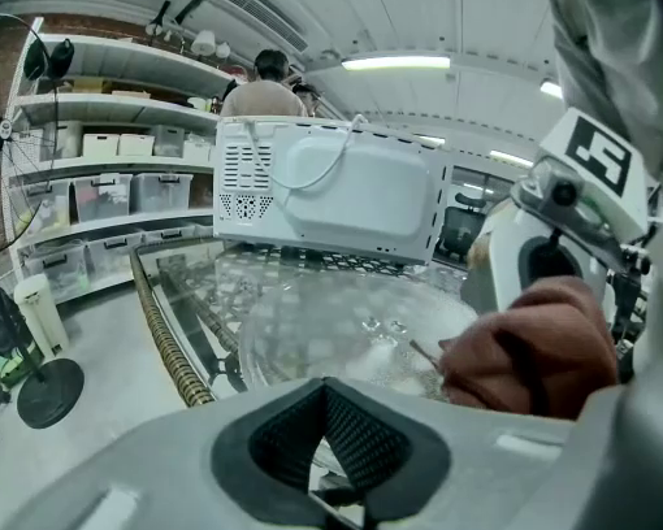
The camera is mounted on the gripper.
1. Between the point at (427, 130) and the point at (164, 178), what's closest to the camera?
The point at (164, 178)
2. Let me check the distance from the point at (268, 272) to the point at (381, 247). (Unit: millimetres)
215 millimeters
3. From this vantage point, how far off is the point at (381, 247), in millimetres?
376 millimeters
